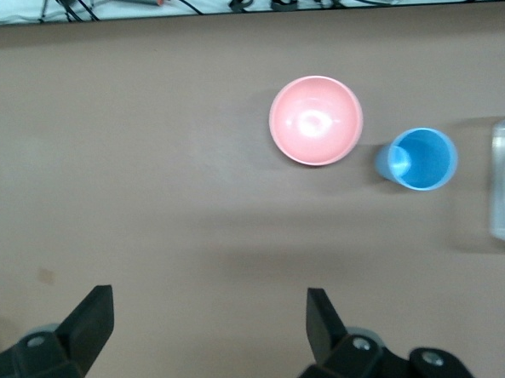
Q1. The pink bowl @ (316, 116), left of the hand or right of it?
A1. right

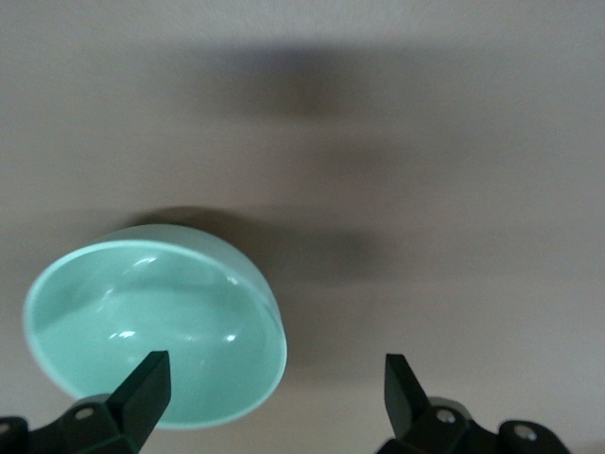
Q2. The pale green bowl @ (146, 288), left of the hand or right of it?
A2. left

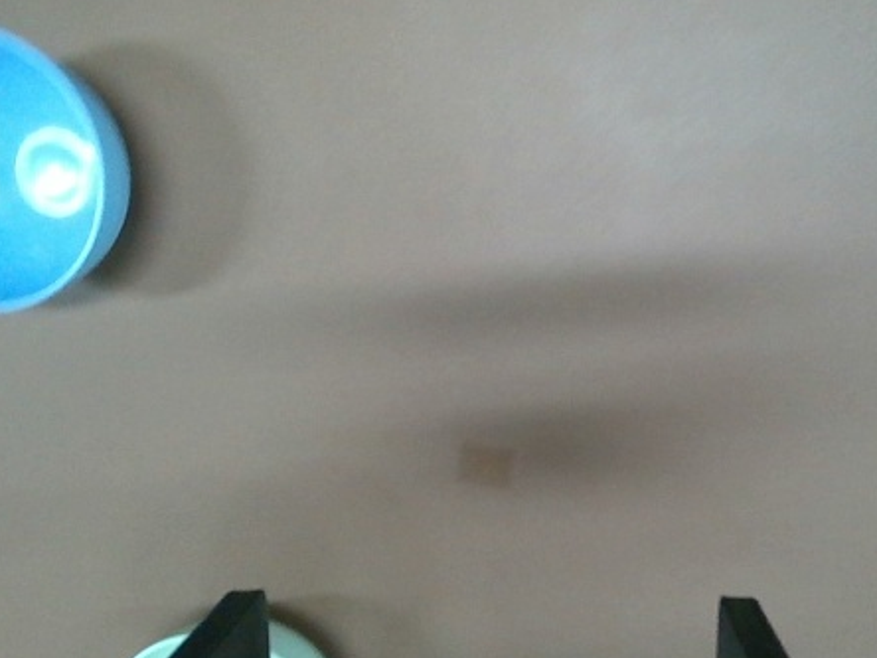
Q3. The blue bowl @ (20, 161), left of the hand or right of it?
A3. left

